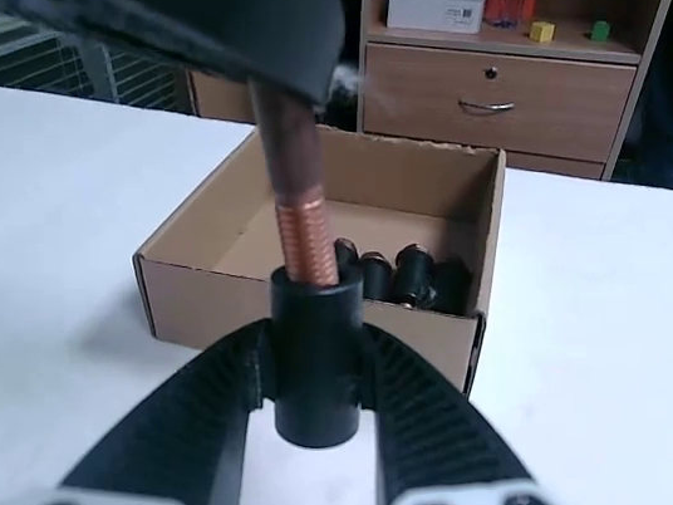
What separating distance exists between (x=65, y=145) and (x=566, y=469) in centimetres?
44.9

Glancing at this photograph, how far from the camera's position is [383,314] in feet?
0.748

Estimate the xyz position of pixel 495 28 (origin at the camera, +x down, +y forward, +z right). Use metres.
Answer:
(-0.427, 1.084, 0.303)

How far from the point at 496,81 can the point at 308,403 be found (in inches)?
39.22

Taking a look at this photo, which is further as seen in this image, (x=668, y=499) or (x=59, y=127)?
(x=59, y=127)

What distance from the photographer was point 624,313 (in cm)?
30.2

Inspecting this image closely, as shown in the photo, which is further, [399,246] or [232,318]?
[399,246]

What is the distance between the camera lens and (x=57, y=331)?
29.1 centimetres

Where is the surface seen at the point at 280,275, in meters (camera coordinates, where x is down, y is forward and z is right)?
(0.005, 0.125, -0.012)

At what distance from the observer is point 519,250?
35.1cm

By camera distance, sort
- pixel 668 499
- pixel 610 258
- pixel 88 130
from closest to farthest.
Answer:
1. pixel 668 499
2. pixel 610 258
3. pixel 88 130

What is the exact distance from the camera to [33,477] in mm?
221

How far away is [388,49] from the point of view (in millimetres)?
1041

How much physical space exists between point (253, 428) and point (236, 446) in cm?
14.6

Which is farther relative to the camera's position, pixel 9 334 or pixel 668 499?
pixel 9 334

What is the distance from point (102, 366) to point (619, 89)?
96.7 cm

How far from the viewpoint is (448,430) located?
0.315 feet

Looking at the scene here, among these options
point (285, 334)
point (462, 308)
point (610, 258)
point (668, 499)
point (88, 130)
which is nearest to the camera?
point (285, 334)

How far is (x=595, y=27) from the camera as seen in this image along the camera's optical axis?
1020mm

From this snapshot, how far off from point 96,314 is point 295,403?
20.9 cm

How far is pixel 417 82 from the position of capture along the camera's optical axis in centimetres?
105.8

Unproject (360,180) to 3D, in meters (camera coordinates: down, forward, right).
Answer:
(-0.047, 0.370, 0.016)

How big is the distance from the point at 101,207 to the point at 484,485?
14.55 inches
